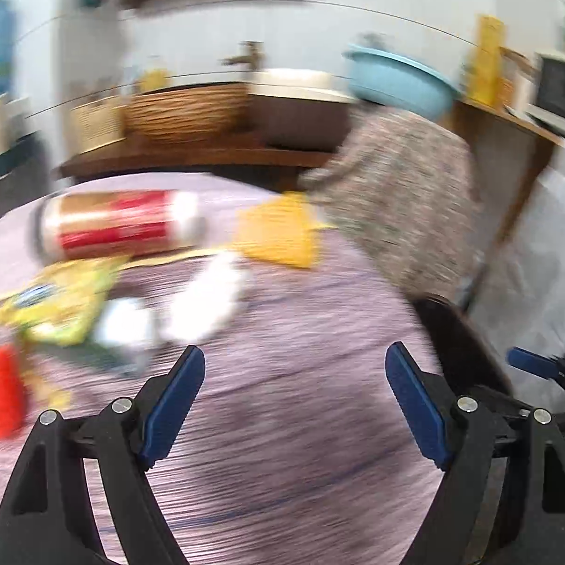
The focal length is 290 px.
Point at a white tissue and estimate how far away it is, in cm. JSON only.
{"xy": [207, 304], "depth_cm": 20.9}
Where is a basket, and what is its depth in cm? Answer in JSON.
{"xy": [196, 112], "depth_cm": 57.9}
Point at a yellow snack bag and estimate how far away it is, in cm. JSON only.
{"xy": [61, 304], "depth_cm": 15.5}
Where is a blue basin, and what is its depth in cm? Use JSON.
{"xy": [386, 78], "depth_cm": 57.4}
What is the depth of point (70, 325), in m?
0.139
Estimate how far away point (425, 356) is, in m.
0.222
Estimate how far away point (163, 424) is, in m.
0.071
